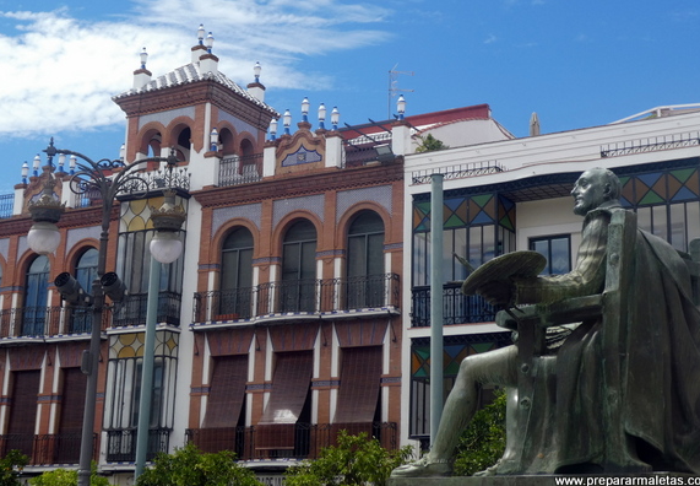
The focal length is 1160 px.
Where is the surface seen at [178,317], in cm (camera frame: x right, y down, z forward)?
(-495, 214, 3339)

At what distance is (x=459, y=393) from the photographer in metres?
9.62

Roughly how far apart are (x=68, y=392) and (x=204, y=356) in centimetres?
522

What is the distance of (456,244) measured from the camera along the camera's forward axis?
28.7m

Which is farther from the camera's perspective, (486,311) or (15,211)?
(15,211)

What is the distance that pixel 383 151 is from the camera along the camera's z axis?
1214 inches

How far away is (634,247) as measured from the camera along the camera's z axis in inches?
359

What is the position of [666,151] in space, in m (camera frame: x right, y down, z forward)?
(7.14, -2.06, 26.16)

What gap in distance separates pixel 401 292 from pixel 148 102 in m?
11.5

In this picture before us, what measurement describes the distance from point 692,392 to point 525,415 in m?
1.34

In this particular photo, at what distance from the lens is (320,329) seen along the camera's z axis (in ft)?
101

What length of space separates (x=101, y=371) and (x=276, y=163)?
26.4ft

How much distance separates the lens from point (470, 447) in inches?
909

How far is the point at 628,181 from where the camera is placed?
26.6m

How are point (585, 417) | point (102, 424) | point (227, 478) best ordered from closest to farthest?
point (585, 417) < point (227, 478) < point (102, 424)

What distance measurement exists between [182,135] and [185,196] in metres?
3.05

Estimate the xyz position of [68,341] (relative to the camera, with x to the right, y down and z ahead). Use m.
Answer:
(-8.48, 2.97, 34.78)

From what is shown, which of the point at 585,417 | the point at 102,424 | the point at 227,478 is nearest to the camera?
the point at 585,417

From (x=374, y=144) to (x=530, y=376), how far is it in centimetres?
2407

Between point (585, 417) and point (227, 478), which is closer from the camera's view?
point (585, 417)

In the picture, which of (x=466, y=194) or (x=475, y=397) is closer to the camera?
(x=475, y=397)

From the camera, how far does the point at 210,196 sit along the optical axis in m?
34.0

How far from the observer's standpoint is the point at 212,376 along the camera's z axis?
1285 inches
